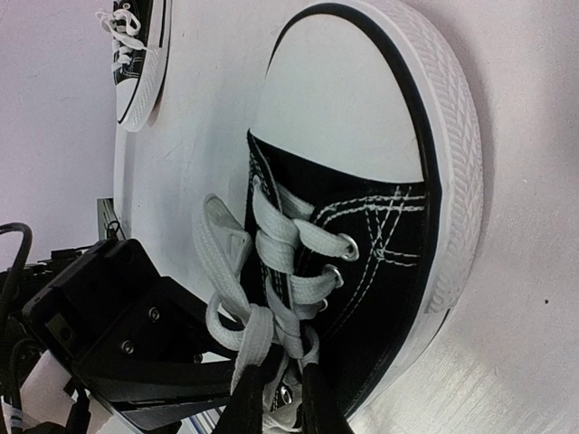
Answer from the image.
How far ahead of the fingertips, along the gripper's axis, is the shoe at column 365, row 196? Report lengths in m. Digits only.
0.010

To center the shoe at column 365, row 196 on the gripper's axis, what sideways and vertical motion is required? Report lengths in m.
0.019 right; 0.058 up

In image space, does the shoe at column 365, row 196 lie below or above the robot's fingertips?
above

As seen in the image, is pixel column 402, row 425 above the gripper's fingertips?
no

